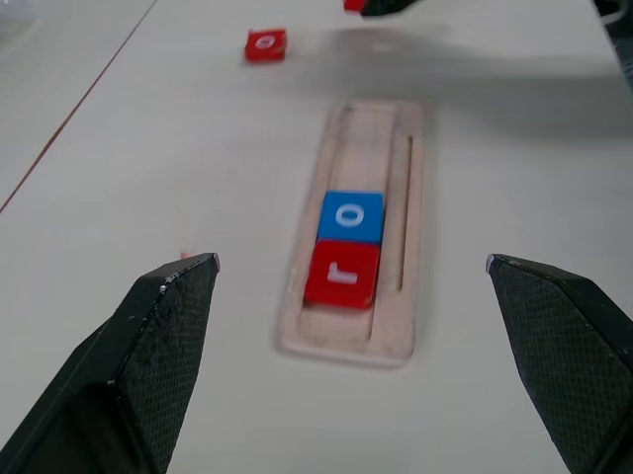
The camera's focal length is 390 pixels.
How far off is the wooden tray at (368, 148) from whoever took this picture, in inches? The wooden tray at (368, 148) sits 8.9 inches from the camera.
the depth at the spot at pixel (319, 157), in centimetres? The depth of the spot at pixel (319, 157) is 22.2 centimetres.
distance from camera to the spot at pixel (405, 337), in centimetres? From where the picture was taken, the spot at pixel (405, 337) is about 16.4 centimetres away.
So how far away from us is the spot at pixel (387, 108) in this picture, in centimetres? In this image, the depth of the spot at pixel (387, 108) is roughly 24.4 centimetres.
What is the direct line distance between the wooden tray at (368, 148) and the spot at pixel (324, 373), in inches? The segment joining the wooden tray at (368, 148) and the spot at pixel (324, 373) has a length of 5.1 inches.
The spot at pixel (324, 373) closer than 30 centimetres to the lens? Yep
